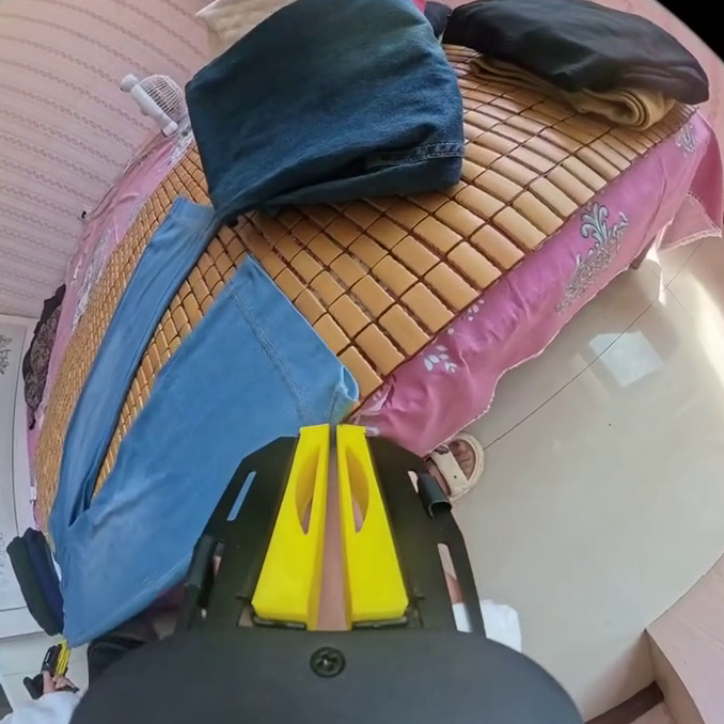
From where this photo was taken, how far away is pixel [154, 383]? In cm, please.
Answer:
29.3 centimetres
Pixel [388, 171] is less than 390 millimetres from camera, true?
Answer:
yep
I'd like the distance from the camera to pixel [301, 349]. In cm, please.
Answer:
21.5 centimetres
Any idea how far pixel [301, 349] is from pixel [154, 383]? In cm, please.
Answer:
21.2 centimetres
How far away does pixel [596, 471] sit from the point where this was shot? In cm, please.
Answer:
43.6 centimetres
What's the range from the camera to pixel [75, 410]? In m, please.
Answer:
0.435 metres
